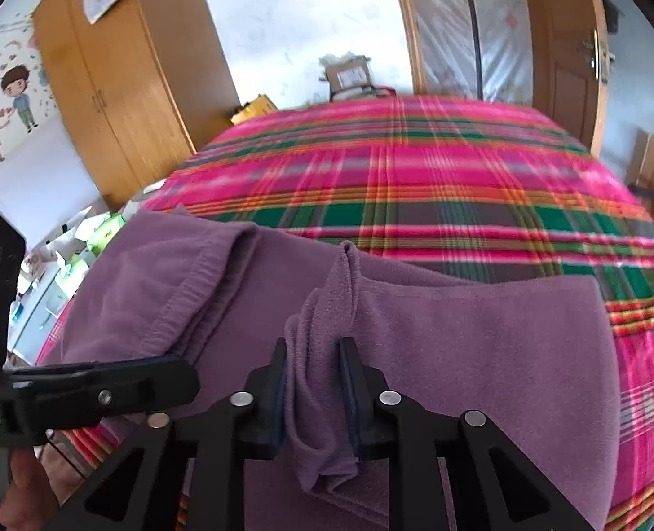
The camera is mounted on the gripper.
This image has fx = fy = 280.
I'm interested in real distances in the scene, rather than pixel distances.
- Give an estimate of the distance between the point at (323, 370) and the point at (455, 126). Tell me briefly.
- Roughly 41.9 cm in a straight line.
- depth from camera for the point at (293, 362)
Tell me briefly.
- 11.0 cm from the camera.
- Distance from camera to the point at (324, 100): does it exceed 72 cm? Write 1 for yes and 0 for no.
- 1
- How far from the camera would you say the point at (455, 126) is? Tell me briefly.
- 36.6 cm.
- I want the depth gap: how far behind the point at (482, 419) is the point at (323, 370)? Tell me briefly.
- About 5.1 cm further away.
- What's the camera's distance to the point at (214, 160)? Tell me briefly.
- About 44.5 cm.
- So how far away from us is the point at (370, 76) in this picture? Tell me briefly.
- 114.2 cm from the camera.
